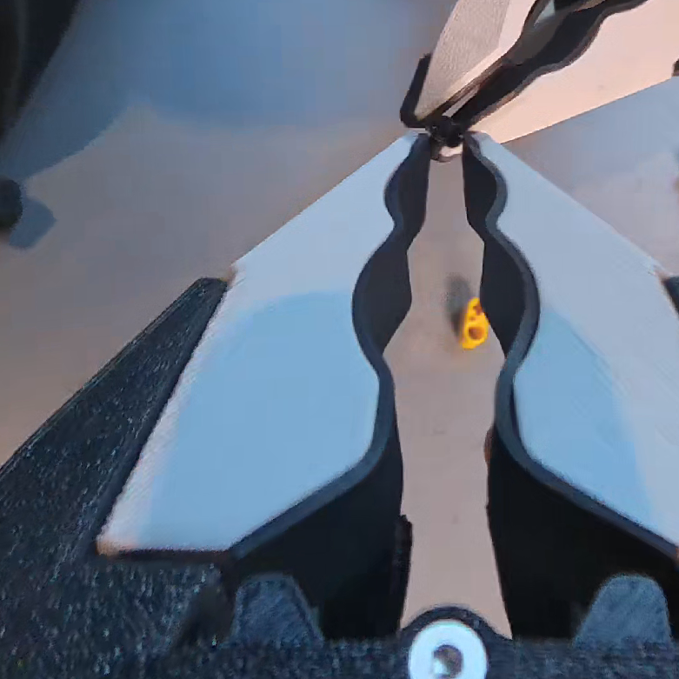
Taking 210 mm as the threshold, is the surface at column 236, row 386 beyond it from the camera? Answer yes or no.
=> no
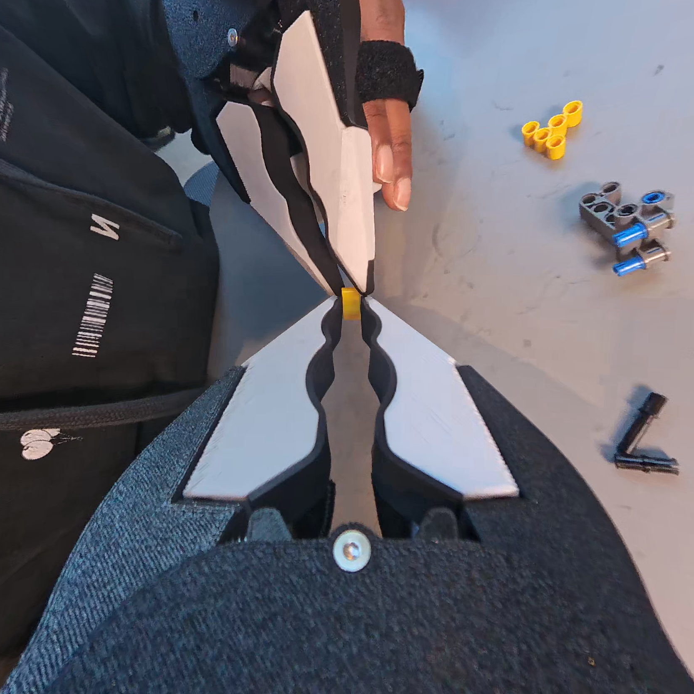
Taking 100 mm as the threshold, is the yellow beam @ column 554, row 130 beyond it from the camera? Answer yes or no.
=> yes
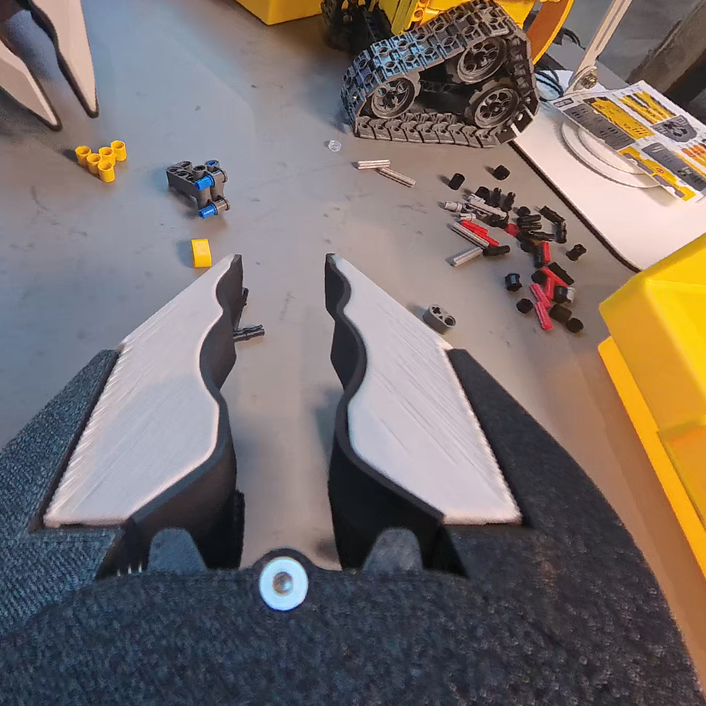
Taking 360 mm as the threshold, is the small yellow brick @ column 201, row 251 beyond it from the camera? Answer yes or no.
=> no
